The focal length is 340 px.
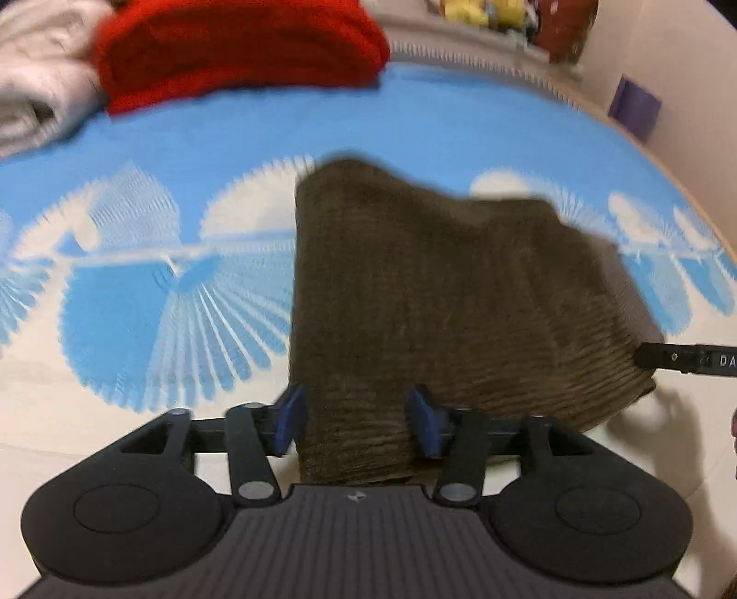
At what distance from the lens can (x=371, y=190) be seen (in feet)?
0.764

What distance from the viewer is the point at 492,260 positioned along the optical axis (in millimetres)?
234

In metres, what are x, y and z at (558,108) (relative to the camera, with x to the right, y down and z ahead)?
(0.587, -0.605, 0.766)

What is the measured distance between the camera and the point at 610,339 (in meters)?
0.207

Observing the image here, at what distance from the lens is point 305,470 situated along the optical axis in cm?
14.2

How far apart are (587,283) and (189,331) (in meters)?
0.318

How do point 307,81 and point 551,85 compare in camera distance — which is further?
point 551,85

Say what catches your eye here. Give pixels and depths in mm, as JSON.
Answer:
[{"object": "red folded garment", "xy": [240, 41], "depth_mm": 428}, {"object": "brown corduroy pants", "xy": [438, 300], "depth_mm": 213}]

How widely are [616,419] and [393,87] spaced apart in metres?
0.704

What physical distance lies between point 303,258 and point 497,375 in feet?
0.454

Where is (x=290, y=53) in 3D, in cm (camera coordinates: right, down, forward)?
(-12.9, -46.3, 47.9)

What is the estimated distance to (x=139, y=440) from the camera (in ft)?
0.236

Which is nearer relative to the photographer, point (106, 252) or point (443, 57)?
point (106, 252)

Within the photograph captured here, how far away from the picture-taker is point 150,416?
0.193 m

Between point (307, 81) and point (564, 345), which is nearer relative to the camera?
point (564, 345)

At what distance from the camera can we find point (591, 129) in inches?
27.96

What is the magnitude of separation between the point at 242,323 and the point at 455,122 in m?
0.519

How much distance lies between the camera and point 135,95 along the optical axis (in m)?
0.447
